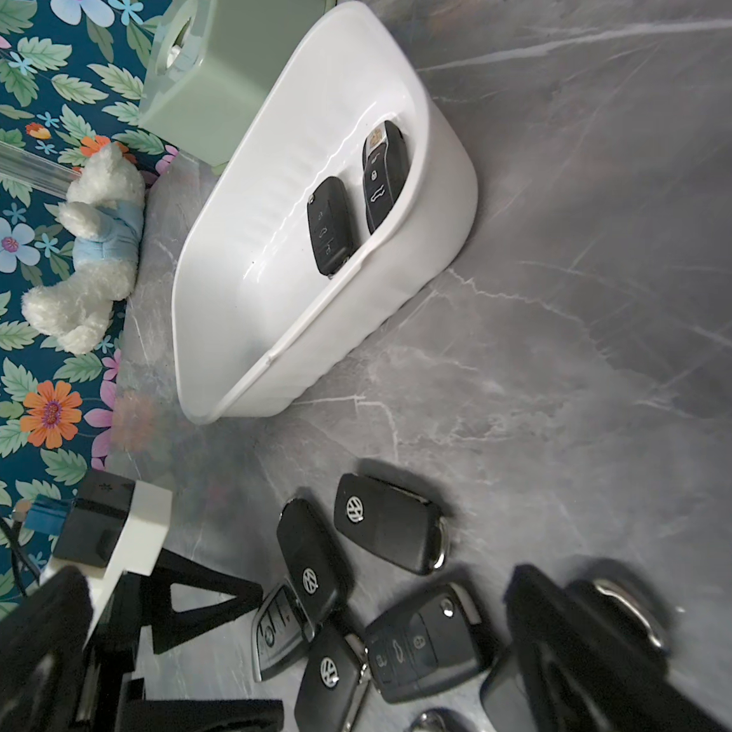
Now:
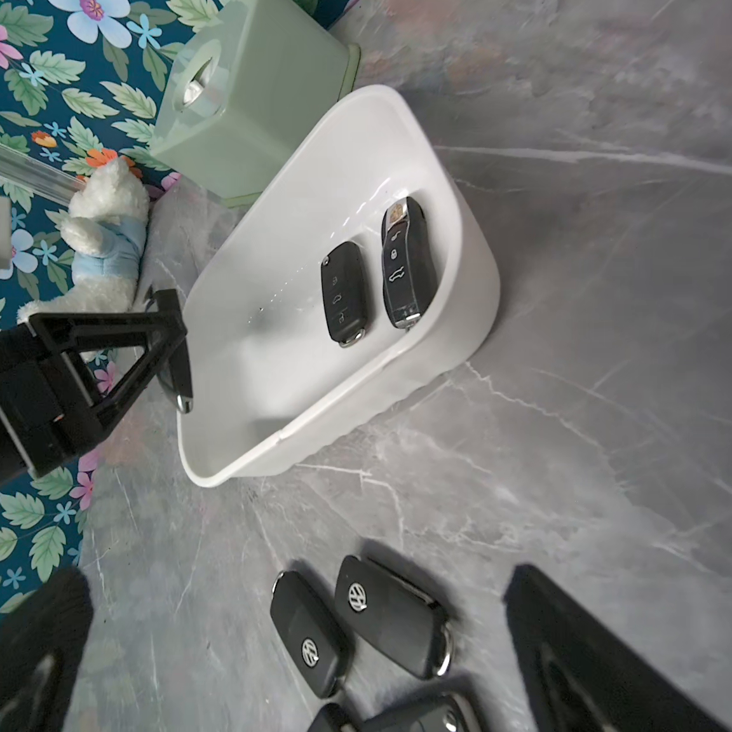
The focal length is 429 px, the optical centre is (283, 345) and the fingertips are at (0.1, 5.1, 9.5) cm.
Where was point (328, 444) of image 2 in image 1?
[322, 374]
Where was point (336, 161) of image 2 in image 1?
[314, 93]
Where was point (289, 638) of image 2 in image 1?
[292, 567]
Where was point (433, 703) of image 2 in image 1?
[431, 594]
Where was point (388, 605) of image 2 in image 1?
[384, 511]
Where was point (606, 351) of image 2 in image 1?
[583, 228]
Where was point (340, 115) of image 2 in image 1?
[315, 40]
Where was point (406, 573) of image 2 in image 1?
[401, 482]
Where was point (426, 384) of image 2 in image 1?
[412, 297]
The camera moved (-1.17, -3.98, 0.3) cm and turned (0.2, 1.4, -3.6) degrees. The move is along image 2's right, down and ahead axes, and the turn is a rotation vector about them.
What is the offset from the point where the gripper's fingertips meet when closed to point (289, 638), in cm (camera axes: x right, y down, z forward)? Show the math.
In image 1: (292, 567)
Lens distortion: small
Without the rotation = (292, 567) rotated by (-0.2, -1.4, 3.6) degrees = (267, 569)
Disparity in y = 569 - 638 = -69 px
Pixels from centre = 569 - 345 = 224 px
Depth = (focal length * move down - pixels from centre * move ahead) / disparity = (429 * (-3.98) - 224 * 0.3) / (-69) = (-1707.42 - 67.2) / (-69) = -1774.62 / (-69) = 25.7 cm
Right of the camera ≈ 0.3 cm
Down from the camera ≈ 16.4 cm
Offset = (right, down, depth) - fingertips = (0.3, 16.4, 25.7) - (0.1, 5.1, 9.5) = (0.2, 11.3, 16.2) cm
Would the fingertips close on that exact spot? no
